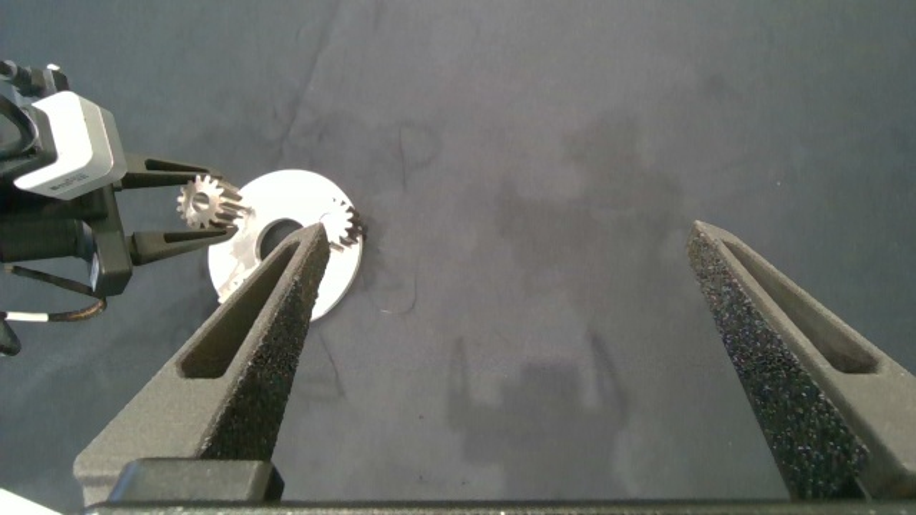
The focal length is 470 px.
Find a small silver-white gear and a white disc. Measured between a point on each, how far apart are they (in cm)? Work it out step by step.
Small silver-white gear: pixel (211, 206), depth ≈ 36.4 cm
White disc: pixel (291, 193), depth ≈ 41.0 cm
Difference in the image plane ≈ 4.9 cm
Depth difference = 41.0 - 36.4 = 4.6 cm
Total distance = √(difference in the image plane² + depth difference²) = √(4.9² + 4.6²) = 6.7 cm
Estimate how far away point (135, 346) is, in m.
0.411
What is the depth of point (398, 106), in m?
0.417
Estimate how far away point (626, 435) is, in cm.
33.8
